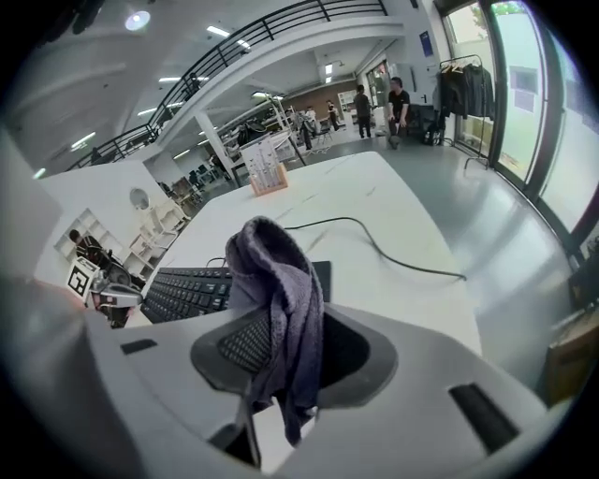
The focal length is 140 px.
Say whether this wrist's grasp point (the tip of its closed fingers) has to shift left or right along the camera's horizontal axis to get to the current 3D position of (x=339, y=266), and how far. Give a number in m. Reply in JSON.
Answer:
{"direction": "right", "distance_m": 0.056}

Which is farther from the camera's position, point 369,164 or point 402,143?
point 402,143

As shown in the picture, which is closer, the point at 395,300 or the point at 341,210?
the point at 395,300

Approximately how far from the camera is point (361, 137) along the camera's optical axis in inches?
143.54

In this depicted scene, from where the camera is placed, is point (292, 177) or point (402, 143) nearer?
point (292, 177)

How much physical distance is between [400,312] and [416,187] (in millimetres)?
1750

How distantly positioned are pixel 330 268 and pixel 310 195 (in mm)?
191

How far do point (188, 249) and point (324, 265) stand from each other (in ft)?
1.27

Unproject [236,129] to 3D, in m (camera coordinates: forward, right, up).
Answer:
(3.314, -1.761, 3.033)

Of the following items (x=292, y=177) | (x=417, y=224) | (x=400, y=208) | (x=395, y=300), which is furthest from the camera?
(x=292, y=177)

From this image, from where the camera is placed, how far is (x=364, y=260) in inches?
5.98

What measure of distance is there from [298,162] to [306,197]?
326.5 centimetres

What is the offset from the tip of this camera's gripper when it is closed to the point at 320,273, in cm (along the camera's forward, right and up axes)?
(3.6, 3.1, 1.3)

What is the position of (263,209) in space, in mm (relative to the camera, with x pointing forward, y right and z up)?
(328, -81, 61)

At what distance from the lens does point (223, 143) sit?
3.54 metres

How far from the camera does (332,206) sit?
0.24 meters

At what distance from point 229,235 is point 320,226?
207 mm

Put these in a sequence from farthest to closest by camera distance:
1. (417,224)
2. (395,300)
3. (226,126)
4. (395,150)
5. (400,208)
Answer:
(226,126), (395,150), (400,208), (417,224), (395,300)

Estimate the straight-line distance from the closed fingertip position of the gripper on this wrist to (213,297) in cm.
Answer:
12.2

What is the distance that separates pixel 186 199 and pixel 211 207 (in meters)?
4.31

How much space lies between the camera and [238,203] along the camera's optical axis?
420mm

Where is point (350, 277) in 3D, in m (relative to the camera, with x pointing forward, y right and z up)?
(0.145, 0.058, -0.047)

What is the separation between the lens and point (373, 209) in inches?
7.92

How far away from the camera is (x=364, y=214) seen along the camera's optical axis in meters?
0.20

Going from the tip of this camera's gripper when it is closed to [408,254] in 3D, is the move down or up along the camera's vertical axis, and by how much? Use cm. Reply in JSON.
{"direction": "up", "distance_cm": 3.0}

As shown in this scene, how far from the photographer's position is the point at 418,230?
14.7cm

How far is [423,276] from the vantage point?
0.11m
